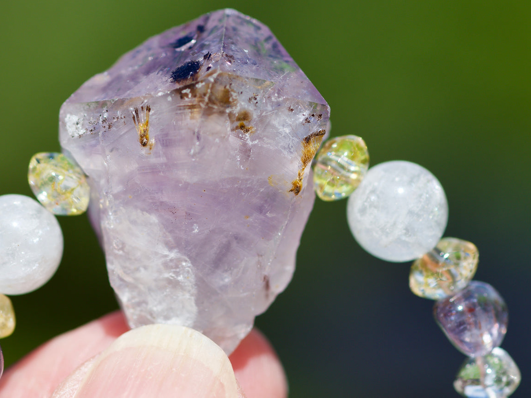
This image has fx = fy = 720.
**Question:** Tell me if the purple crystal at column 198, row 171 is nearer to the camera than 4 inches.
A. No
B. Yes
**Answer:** B. Yes

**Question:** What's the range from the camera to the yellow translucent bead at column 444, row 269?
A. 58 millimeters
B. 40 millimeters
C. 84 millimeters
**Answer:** A. 58 millimeters

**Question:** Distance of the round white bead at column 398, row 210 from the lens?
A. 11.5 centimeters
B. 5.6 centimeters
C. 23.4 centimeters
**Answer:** B. 5.6 centimeters

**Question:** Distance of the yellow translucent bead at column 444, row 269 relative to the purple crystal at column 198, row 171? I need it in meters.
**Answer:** 0.022 meters

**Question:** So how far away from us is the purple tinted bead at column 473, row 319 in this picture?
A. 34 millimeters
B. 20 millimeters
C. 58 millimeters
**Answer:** C. 58 millimeters

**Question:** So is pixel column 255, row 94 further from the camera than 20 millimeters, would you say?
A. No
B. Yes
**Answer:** B. Yes

